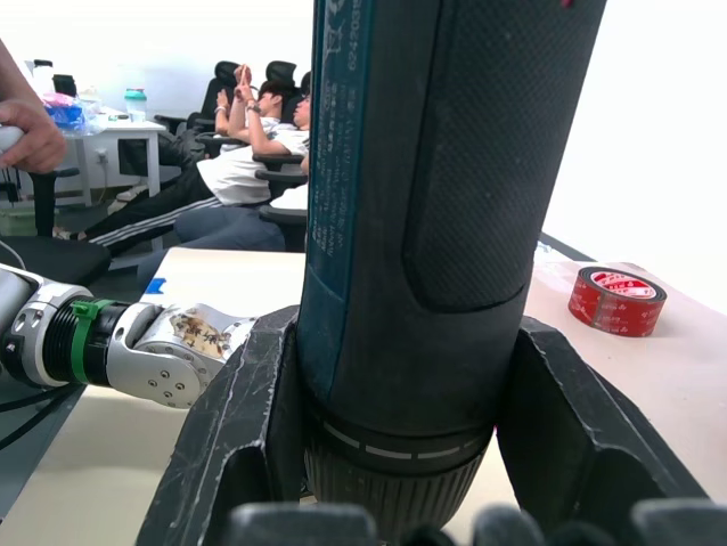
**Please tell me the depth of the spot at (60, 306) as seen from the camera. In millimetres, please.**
300 millimetres.

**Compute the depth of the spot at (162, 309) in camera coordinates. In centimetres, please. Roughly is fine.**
31 centimetres.

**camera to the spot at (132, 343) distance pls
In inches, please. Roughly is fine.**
11 inches.

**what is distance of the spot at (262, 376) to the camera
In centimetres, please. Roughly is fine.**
7 centimetres.

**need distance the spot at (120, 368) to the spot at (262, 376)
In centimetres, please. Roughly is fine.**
26 centimetres.

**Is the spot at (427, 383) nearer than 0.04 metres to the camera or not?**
No.

